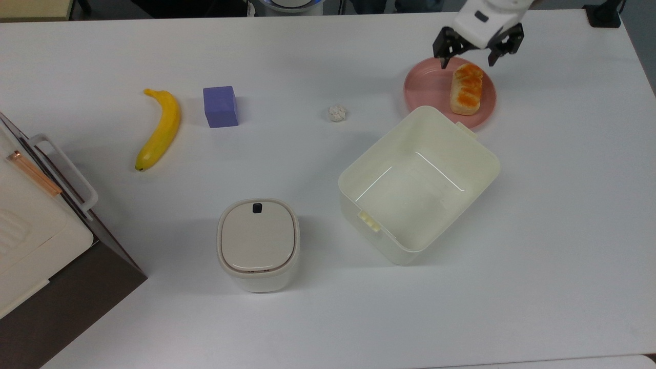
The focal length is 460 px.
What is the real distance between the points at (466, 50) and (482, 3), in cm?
13.7
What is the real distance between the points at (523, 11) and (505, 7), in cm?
3.8
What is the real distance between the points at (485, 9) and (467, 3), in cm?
3.0
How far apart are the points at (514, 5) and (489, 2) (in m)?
0.036
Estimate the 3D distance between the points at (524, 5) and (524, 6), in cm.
0.1
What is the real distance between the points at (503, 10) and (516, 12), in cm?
2.1
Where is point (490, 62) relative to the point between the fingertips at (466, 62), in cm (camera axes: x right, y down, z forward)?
4.4, 0.0, -0.5
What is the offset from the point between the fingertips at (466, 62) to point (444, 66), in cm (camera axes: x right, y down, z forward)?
-4.5, 1.0, -0.9
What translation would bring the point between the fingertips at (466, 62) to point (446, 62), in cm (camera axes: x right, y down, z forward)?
-4.6, 0.6, -2.5
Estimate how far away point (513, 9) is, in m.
0.678
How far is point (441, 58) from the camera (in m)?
0.873
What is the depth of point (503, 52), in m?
0.845
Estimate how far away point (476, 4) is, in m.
0.691
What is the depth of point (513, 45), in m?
0.823
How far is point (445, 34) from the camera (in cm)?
79.8
